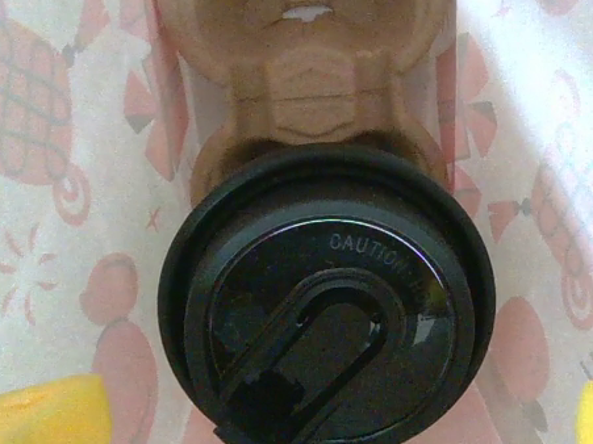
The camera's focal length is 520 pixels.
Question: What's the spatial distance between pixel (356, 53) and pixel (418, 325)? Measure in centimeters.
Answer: Approximately 11.0cm.

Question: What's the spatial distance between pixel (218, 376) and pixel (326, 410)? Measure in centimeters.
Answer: Approximately 2.7cm.

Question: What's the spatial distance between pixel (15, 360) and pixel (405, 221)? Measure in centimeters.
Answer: Approximately 8.2cm.

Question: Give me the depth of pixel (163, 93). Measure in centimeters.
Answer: Estimated at 18.9cm.

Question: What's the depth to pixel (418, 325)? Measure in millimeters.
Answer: I'd estimate 123mm.

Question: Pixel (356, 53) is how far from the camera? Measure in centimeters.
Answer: It's 19.0cm away.

